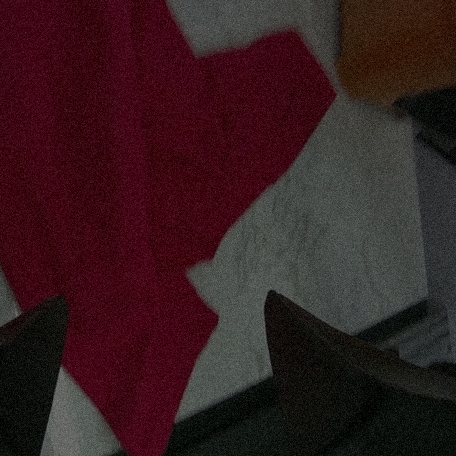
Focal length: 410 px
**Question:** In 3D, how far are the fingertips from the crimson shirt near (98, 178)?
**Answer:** 0.232 meters

